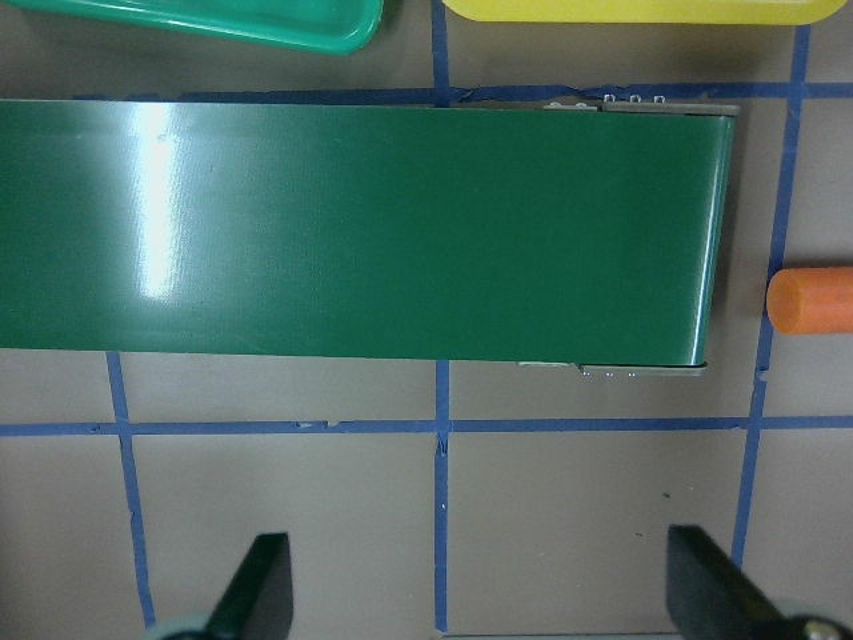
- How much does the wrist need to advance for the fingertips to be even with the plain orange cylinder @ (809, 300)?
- Close to 259 mm.
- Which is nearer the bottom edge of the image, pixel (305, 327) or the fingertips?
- The fingertips are nearer the bottom of the image than pixel (305, 327).
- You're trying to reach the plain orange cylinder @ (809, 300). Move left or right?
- Right, judging by the image.
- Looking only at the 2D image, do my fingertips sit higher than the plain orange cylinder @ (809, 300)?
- No.
